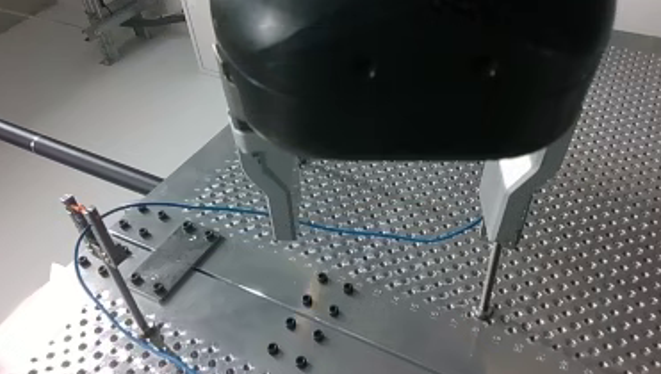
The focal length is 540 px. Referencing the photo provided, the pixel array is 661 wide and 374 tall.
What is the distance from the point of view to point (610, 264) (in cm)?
54.5

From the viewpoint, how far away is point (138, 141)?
1.93 metres

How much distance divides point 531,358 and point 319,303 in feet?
0.66

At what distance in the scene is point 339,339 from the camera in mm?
501

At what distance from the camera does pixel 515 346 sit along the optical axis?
48.4 centimetres

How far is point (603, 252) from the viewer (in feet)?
1.83

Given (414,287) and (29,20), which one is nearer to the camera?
(414,287)

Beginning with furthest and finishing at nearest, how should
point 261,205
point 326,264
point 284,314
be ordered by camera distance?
point 261,205 → point 326,264 → point 284,314

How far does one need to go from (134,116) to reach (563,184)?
1.74 meters

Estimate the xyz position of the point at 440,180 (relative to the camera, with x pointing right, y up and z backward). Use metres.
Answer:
(0.135, 0.008, -0.655)

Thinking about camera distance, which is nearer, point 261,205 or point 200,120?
point 261,205

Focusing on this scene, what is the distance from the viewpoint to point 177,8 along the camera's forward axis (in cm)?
240.6

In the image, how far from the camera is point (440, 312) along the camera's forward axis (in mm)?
516

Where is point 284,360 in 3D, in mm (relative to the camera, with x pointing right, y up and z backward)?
(-42, -157, -490)

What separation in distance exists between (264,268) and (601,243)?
0.36 meters

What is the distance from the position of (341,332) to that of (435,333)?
0.09 metres

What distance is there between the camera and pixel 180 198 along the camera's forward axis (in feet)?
2.17

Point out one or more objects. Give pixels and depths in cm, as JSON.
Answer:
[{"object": "clip", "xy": [75, 207], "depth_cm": 41.7}, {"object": "thin post", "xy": [122, 280], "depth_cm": 46.8}]
